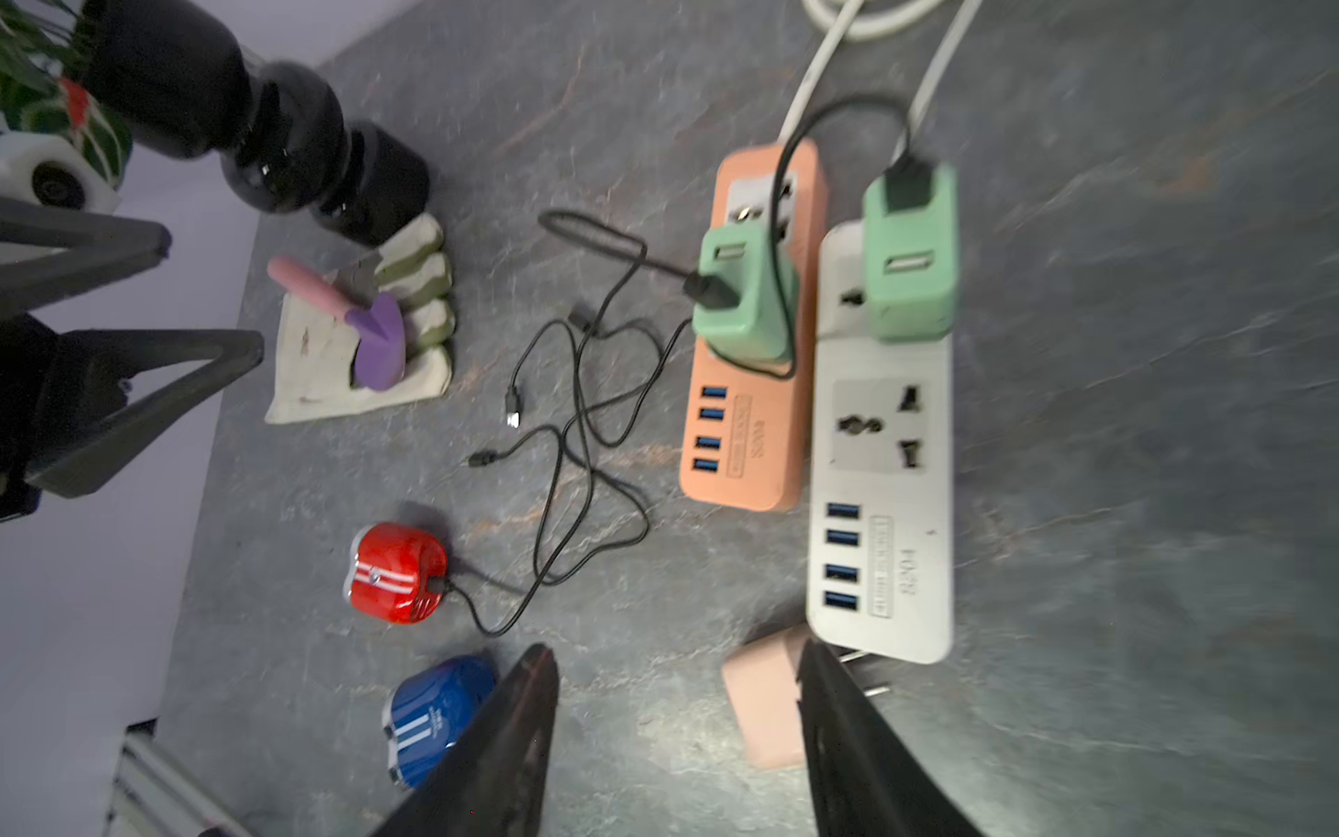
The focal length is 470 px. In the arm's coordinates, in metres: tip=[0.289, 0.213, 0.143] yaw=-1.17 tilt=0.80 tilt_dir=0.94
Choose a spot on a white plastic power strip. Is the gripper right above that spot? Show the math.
White plastic power strip: pixel (879, 566)
Where the gripper would land: (799, 596)
Gap right in the image ≈ 0.030 m
Gap up in the image ≈ 0.012 m
Image right, in the arm's axes = (cos(yaw), sin(yaw)) = (cos(-1.17), sin(-1.17)) = (0.390, -0.921)
Image up, in the arm's axes = (-sin(yaw), cos(yaw)) = (0.921, 0.390)
Move = gap right × image right + gap up × image up = 0.030 × (0.390, -0.921) + 0.012 × (0.921, 0.390) = (0.023, -0.023) m
Goal = tip + move = (0.289, 0.213) + (0.023, -0.023) = (0.312, 0.190) m
Distance to move = √(0.023² + (-0.023)²) = 0.033 m
Lined up (within 0.02 m)? 0.033 ≥ 0.02, so no
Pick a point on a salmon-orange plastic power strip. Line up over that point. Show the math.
Salmon-orange plastic power strip: pixel (754, 441)
Where the gripper would land: (799, 596)
Gap right in the image ≈ -0.017 m
Gap up in the image ≈ 0.058 m
Image right, in the arm's axes = (cos(yaw), sin(yaw)) = (cos(-1.17), sin(-1.17)) = (0.390, -0.921)
Image up, in the arm's axes = (-sin(yaw), cos(yaw)) = (0.921, 0.390)
Move = gap right × image right + gap up × image up = -0.017 × (0.390, -0.921) + 0.058 × (0.921, 0.390) = (0.047, 0.038) m
Goal = tip + move = (0.289, 0.213) + (0.047, 0.038) = (0.336, 0.251) m
Distance to move = √(0.047² + 0.038²) = 0.060 m
Lined up already (within 0.02 m)? 0.060 ≥ 0.02, so no
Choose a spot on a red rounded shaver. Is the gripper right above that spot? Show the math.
Red rounded shaver: pixel (394, 572)
Where the gripper would land: (799, 596)
Gap right in the image ≈ -0.255 m
Gap up in the image ≈ -0.007 m (as if seen from straight overhead; perspective puts the point's pixel above the landing spot)
Image right, in the arm's axes = (cos(yaw), sin(yaw)) = (cos(-1.17), sin(-1.17)) = (0.390, -0.921)
Image up, in the arm's axes = (-sin(yaw), cos(yaw)) = (0.921, 0.390)
Move = gap right × image right + gap up × image up = -0.255 × (0.390, -0.921) + (-0.007) × (0.921, 0.390) = (-0.106, 0.232) m
Goal = tip + move = (0.289, 0.213) + (-0.106, 0.232) = (0.183, 0.445) m
Distance to move = √((-0.106)² + 0.232²) = 0.255 m
Lined up (within 0.02 m)? 0.255 ≥ 0.02, so no
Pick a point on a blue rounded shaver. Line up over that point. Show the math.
Blue rounded shaver: pixel (436, 714)
Where the gripper would land: (799, 596)
Gap right in the image ≈ -0.202 m
Gap up in the image ≈ -0.074 m
Image right, in the arm's axes = (cos(yaw), sin(yaw)) = (cos(-1.17), sin(-1.17)) = (0.390, -0.921)
Image up, in the arm's axes = (-sin(yaw), cos(yaw)) = (0.921, 0.390)
Move = gap right × image right + gap up × image up = -0.202 × (0.390, -0.921) + (-0.074) × (0.921, 0.390) = (-0.147, 0.157) m
Goal = tip + move = (0.289, 0.213) + (-0.147, 0.157) = (0.142, 0.370) m
Distance to move = √((-0.147)² + 0.157²) = 0.215 m
Lined up already (within 0.02 m)? 0.215 ≥ 0.02, so no
